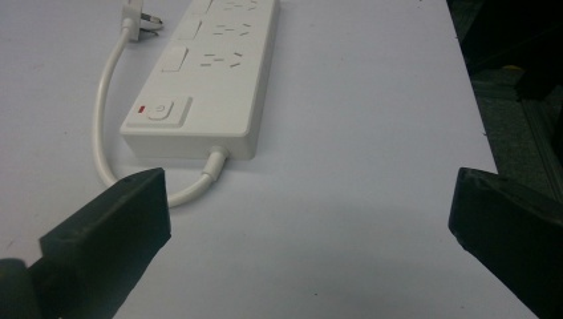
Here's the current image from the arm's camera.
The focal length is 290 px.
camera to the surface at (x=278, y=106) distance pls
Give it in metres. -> 0.224 m from the camera.
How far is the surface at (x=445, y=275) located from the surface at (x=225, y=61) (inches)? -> I'd say 7.8 in.
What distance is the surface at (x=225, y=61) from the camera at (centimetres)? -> Close to 22.2 cm.
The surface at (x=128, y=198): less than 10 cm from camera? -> Yes.
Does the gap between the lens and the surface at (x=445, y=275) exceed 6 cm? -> Yes.
